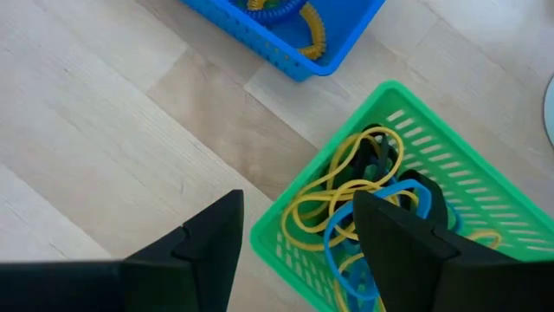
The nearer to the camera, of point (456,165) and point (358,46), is point (456,165).
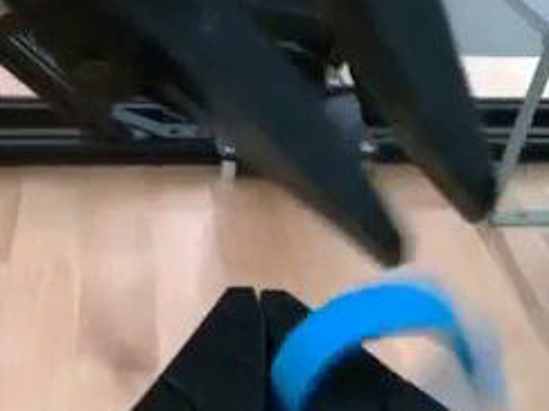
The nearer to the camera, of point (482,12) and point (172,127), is point (172,127).
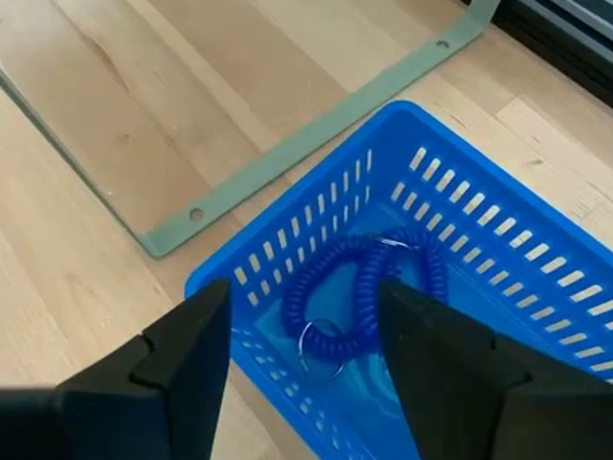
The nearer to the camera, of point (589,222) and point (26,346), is point (26,346).
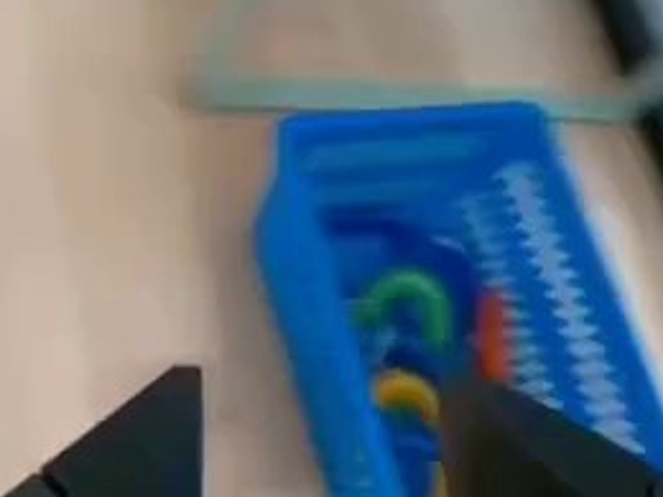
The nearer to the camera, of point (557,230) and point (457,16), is point (557,230).
